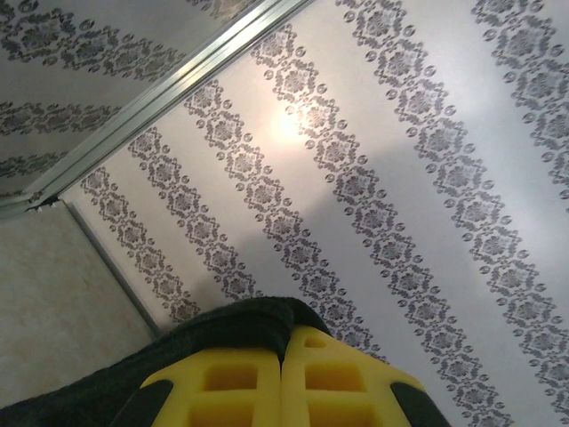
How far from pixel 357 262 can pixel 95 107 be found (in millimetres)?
455

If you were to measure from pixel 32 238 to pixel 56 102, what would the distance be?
26.4 cm

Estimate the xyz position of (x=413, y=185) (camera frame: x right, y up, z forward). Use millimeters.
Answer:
(200, 46, 515)

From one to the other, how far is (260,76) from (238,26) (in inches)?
2.91

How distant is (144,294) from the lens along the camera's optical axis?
0.69m

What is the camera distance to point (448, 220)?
1.701ft

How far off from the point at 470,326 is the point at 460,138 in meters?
0.30

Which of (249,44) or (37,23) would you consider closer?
(37,23)

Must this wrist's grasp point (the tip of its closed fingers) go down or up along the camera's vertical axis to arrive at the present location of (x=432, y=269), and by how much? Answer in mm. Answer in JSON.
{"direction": "down", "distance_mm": 50}

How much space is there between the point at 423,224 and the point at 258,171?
0.27 m

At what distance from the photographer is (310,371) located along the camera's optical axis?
0.231ft

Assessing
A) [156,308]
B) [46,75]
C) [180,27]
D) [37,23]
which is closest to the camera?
[37,23]

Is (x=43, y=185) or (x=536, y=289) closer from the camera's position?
(x=536, y=289)

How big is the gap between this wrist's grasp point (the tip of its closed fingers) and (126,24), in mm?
378

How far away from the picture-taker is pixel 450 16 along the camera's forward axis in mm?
444

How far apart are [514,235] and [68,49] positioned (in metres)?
0.60

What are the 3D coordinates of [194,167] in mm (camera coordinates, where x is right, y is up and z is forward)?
(-142, 82, 587)

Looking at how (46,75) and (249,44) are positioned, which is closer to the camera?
(46,75)

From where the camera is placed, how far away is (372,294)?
58.1cm

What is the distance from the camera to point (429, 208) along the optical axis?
520mm

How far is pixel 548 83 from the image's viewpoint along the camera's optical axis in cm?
44.1

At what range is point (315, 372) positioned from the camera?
0.07 meters

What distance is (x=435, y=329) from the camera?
1.881 ft

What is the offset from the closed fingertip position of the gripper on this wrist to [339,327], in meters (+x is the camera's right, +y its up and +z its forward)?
(0.106, -0.161, 0.520)

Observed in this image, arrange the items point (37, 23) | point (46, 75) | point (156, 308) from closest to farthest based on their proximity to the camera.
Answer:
point (37, 23), point (46, 75), point (156, 308)

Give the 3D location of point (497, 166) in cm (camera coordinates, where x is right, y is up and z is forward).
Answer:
(30.5, 6.9, 48.2)

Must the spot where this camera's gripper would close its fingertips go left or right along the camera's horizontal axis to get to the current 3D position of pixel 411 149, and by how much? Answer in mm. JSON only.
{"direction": "right", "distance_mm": 190}
